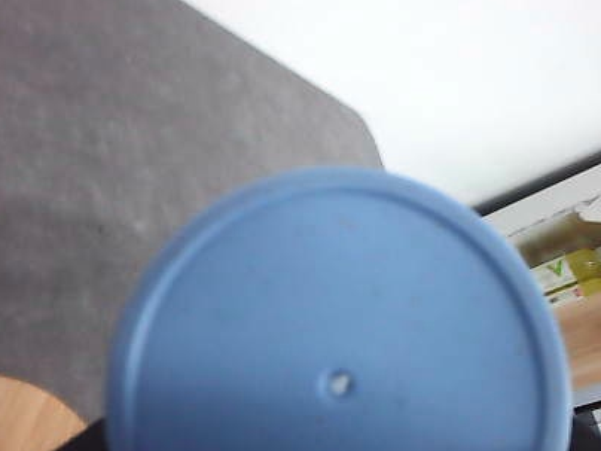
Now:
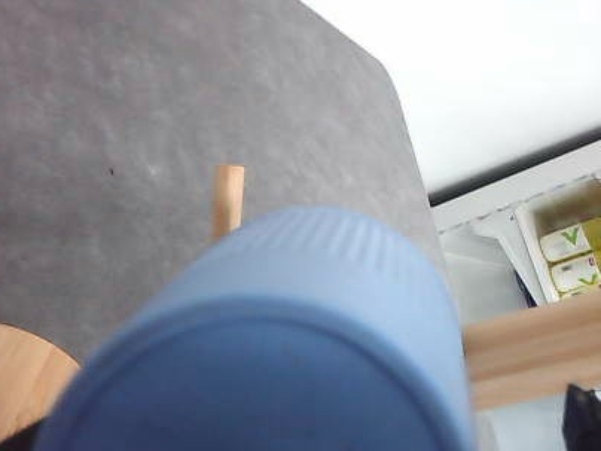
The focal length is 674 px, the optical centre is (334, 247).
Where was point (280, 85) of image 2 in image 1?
[259, 140]
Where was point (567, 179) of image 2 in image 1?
[547, 213]
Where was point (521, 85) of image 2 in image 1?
[494, 127]
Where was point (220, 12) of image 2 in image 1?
[200, 76]
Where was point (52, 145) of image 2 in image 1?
[43, 208]
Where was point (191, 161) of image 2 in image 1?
[175, 216]
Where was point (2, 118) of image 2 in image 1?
out of view
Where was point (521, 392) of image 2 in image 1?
hidden
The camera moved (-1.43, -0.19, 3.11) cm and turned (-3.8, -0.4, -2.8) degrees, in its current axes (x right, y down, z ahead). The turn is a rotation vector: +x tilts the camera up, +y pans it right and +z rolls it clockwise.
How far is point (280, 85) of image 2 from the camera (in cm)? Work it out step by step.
In image 1: (259, 140)
Lens distortion: small
Without the rotation = (259, 140) rotated by (3.8, 0.4, 2.8) degrees = (269, 90)
Disparity in x = 269 - 280 = -11 px
Pixels from centre = 269 - 334 = -65 px
Depth = (focal length · move right - pixels from centre · move ahead) / disparity = (674 · (-1.43) - (-65) · 3.11) / (-11) = (-963.82 - (-202.15)) / (-11) = -761.67 / (-11) = 69.2 cm
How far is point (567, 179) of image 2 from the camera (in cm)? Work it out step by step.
In image 1: (547, 213)
Lens distortion: small
Without the rotation = (547, 213) rotated by (3.8, 0.4, 2.8) degrees = (556, 179)
Disparity in x = 556 - 567 = -11 px
Pixels from centre = 556 - 334 = 222 px
Depth = (focal length · move right - pixels from centre · move ahead) / disparity = (674 · (-1.43) - 222 · 3.11) / (-11) = (-963.82 - 690.42) / (-11) = -1654.24 / (-11) = 150.4 cm
